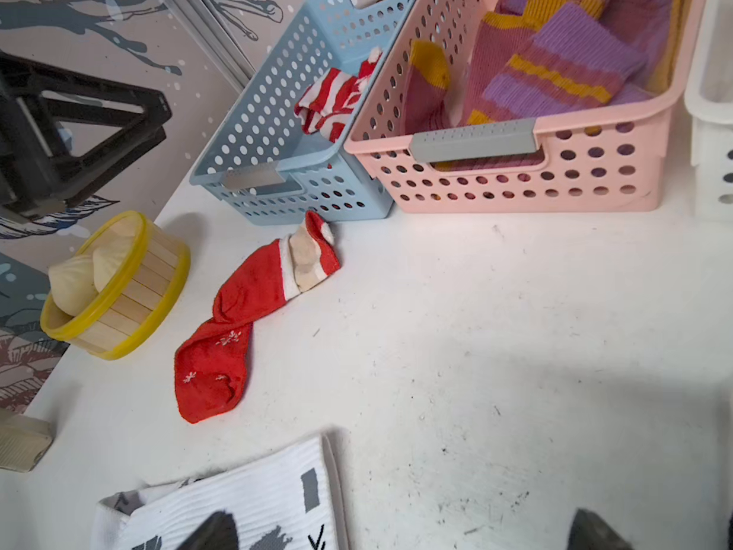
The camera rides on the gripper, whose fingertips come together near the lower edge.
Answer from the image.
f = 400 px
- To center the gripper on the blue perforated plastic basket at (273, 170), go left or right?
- Left.
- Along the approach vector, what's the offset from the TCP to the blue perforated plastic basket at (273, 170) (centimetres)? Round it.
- 27 centimetres.
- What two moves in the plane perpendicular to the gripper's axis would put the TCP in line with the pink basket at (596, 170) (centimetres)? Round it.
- 12 centimetres to the right, then 5 centimetres up.
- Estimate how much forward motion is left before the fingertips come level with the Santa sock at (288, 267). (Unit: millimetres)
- 290 millimetres.
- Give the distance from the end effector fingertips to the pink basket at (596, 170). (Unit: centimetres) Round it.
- 22 centimetres.
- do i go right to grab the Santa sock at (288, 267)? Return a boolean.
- False
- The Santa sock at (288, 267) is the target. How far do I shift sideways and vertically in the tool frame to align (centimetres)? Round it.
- 11 centimetres to the left, then 5 centimetres down.
